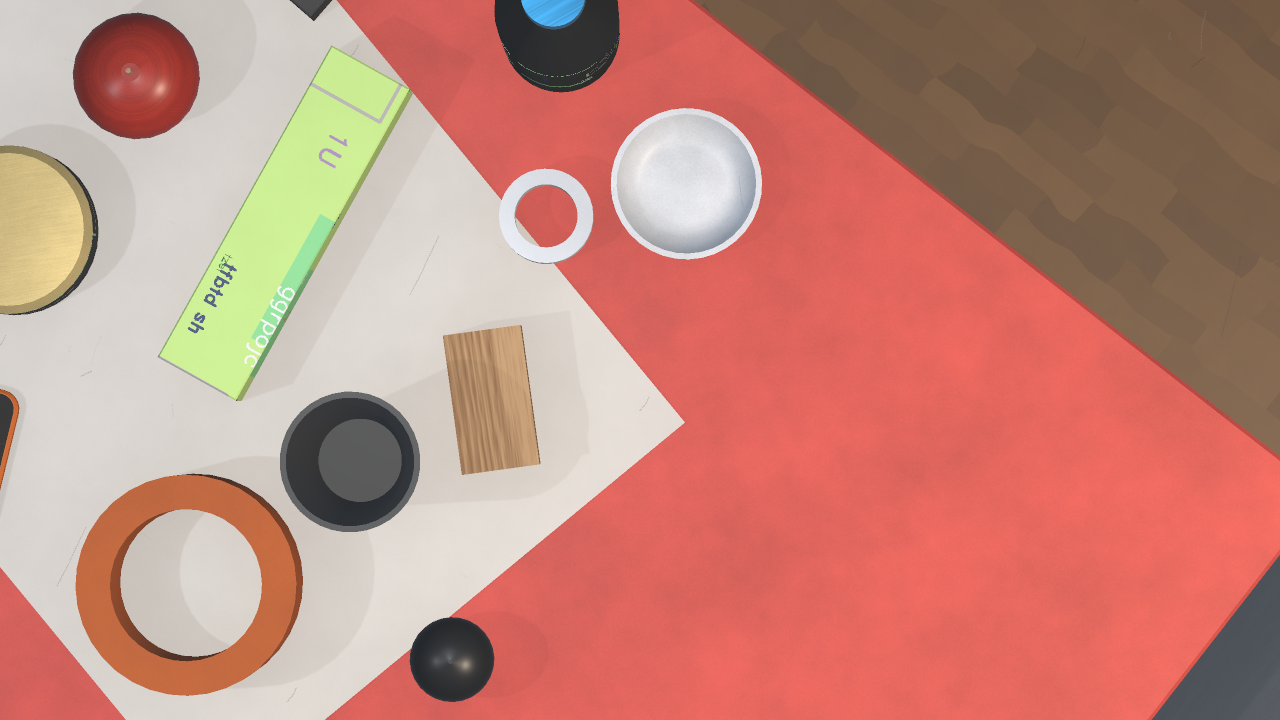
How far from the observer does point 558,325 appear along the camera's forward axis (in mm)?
2464

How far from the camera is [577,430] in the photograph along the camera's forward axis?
2464 millimetres

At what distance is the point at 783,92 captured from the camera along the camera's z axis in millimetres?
2467

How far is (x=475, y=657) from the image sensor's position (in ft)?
7.95

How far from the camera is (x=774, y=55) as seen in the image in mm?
3264

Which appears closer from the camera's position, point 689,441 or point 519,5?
point 519,5

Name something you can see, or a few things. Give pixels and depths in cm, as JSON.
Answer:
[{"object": "ball", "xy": [452, 659], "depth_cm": 241.9}]

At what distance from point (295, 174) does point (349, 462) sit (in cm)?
15.1

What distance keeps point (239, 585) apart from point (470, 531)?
121 mm

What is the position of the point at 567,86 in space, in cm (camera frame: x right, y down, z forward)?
(-3.6, -13.7, 242.6)

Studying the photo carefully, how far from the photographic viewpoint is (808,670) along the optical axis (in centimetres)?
246.4

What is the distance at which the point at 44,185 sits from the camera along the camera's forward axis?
243.0 centimetres

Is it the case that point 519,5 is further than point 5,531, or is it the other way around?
point 5,531

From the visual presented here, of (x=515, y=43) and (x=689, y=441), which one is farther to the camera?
(x=689, y=441)

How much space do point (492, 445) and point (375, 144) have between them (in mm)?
163

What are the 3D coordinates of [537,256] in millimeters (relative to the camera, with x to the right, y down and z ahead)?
(-52, -52, 2446)

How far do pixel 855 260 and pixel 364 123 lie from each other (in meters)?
0.26

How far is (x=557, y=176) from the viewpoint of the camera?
2446mm
